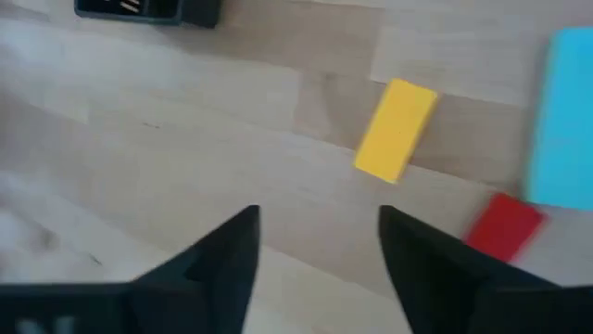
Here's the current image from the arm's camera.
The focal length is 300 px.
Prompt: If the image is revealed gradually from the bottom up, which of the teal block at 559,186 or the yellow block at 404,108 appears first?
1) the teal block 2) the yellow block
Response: 1) the teal block

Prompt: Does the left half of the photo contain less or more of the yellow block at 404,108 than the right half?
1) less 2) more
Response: 1) less

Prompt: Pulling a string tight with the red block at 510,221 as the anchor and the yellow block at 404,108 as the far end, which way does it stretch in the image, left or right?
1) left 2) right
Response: 1) left

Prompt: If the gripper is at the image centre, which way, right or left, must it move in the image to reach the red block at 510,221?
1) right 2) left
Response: 1) right

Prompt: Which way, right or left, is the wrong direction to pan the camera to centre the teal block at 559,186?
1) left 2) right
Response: 1) left

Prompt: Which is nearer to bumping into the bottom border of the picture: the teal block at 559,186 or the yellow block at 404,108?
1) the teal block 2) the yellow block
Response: 1) the teal block

